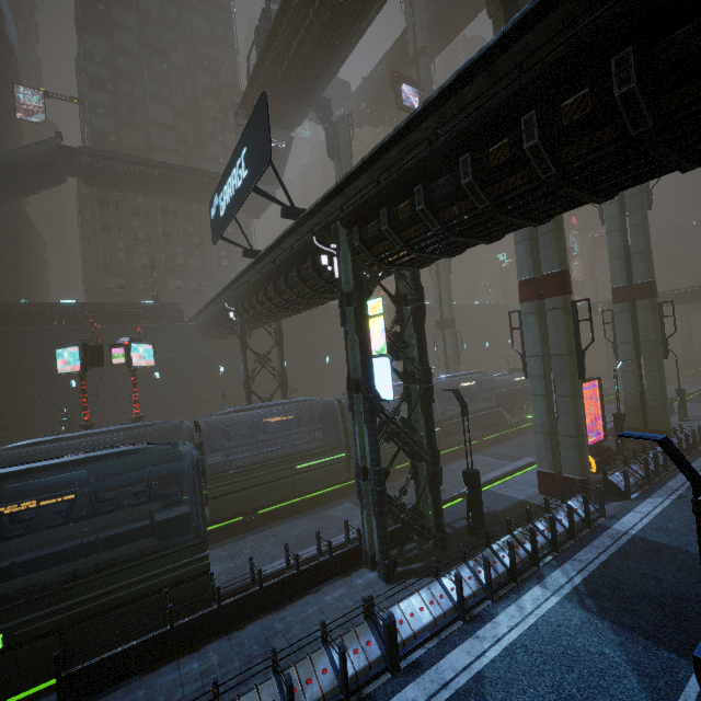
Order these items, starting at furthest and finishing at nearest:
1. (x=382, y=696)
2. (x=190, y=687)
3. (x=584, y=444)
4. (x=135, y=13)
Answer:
(x=135, y=13) → (x=584, y=444) → (x=190, y=687) → (x=382, y=696)

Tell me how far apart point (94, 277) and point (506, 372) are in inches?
1765

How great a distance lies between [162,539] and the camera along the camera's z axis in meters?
12.4

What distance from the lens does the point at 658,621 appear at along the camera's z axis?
29.0 feet

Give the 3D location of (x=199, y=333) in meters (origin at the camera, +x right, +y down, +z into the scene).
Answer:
(-14.23, -1.60, 33.12)

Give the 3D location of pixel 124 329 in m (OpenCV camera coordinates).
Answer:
(-19.76, -1.87, 30.62)

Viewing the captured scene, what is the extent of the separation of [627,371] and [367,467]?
20.3m

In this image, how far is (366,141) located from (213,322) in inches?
2539

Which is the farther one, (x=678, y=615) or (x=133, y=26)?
(x=133, y=26)

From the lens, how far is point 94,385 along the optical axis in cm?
2944

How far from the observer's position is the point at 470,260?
236 feet

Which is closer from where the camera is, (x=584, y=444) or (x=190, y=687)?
(x=190, y=687)

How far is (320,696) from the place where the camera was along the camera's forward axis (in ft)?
24.2

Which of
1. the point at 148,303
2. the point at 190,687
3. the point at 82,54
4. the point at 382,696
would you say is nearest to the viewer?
the point at 382,696

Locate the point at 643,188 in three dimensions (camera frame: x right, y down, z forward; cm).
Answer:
(1770, -976, 2117)

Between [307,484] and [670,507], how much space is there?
54.6ft

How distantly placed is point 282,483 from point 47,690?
445 inches

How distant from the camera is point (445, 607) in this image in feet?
31.1

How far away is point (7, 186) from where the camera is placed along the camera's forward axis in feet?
96.3

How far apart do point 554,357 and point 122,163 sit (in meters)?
38.2

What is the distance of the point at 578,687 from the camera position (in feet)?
24.2

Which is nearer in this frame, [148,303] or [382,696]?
[382,696]

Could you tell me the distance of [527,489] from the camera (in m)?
17.4
